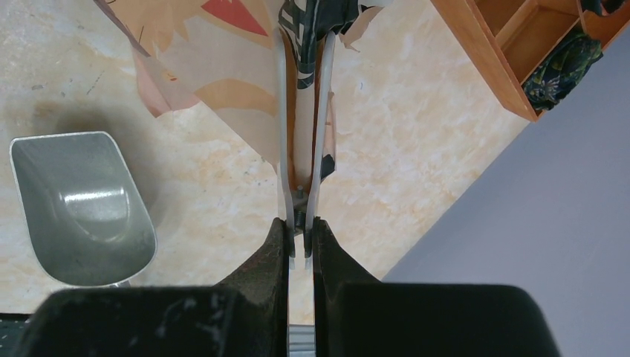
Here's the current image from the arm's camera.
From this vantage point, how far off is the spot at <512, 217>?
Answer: 53.3 cm
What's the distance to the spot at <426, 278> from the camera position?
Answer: 60.0 cm
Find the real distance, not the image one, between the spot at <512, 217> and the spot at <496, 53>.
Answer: 33.5 cm
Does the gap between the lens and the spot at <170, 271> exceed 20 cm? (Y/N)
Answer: Y
